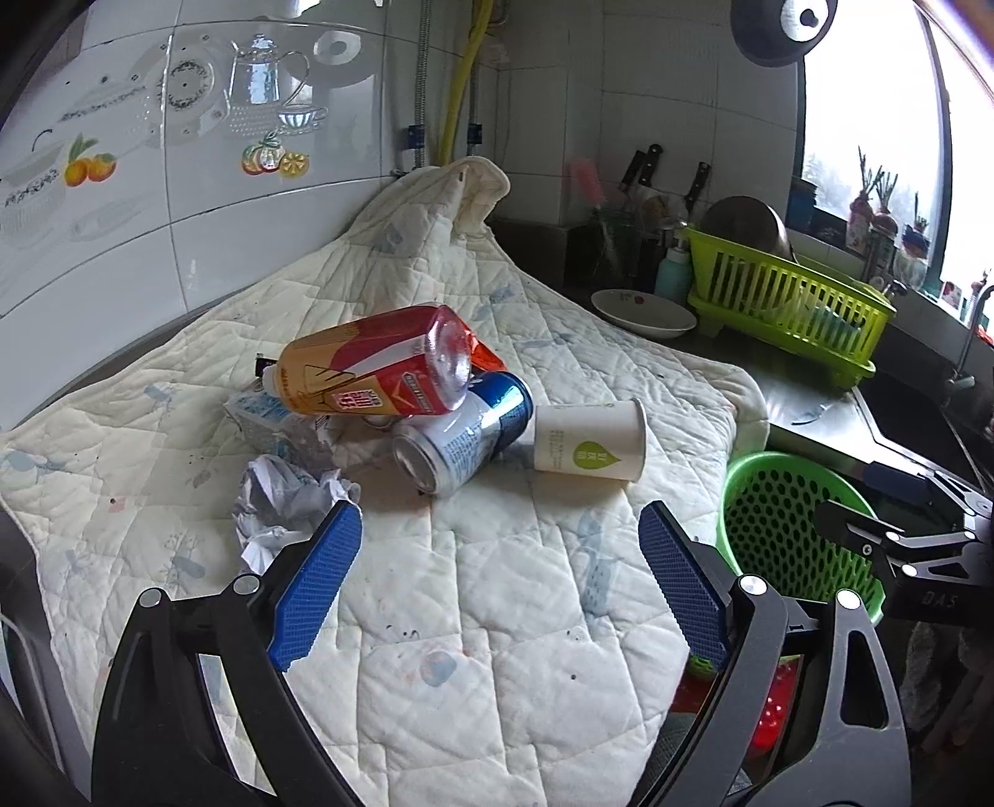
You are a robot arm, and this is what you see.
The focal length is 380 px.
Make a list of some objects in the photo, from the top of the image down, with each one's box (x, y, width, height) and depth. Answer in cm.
kitchen knife: [638, 143, 25, 44]; 73.4 cm
white quilted cloth: [0, 158, 767, 649]; 19.6 cm
kitchen knife: [684, 161, 27, 58]; 66.6 cm
yellow-green dish rack: [688, 228, 208, 161]; 46.5 cm
soap dispenser bottle: [654, 230, 39, 77]; 66.0 cm
white plate: [591, 289, 106, 51]; 63.5 cm
blue silver can: [393, 372, 141, 124]; 25.1 cm
clear plastic packaging: [224, 379, 118, 98]; 28.6 cm
white paper cup: [534, 399, 113, 82]; 27.3 cm
green plastic basket: [717, 452, 168, 173]; 43.3 cm
crumpled white paper: [232, 454, 128, 121]; 23.0 cm

